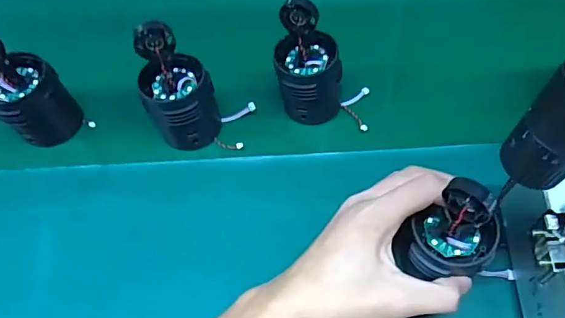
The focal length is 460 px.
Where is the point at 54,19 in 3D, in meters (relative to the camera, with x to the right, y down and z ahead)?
(-0.594, -0.364, 1.258)

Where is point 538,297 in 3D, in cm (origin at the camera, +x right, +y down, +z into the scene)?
(16.7, 9.0, 28.8)

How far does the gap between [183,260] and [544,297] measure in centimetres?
25.6

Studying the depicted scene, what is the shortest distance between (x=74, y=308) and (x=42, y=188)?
0.353ft

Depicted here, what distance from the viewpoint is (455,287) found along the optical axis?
0.276 m

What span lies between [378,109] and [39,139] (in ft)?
2.189

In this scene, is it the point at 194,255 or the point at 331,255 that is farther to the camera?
the point at 194,255

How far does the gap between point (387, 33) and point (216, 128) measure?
569mm

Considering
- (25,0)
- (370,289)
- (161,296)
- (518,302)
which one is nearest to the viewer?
(370,289)

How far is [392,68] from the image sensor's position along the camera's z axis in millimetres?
905

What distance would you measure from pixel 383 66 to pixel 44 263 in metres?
0.719

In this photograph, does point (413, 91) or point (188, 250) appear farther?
point (413, 91)

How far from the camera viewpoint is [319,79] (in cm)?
38.5

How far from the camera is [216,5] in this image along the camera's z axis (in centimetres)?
90.1

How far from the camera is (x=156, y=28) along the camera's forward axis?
1.136ft

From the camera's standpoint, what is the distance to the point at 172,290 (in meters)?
0.354

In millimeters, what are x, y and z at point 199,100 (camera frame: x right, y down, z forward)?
(-67, -48, 385)

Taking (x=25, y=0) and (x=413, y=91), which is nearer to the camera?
(x=413, y=91)

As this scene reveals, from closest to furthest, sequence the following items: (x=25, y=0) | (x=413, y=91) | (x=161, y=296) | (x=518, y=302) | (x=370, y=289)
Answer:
(x=370, y=289), (x=518, y=302), (x=161, y=296), (x=413, y=91), (x=25, y=0)

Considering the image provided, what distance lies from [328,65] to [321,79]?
0.52 inches

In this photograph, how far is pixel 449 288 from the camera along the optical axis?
0.906ft

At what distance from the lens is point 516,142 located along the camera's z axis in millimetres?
217

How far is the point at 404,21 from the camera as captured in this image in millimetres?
859
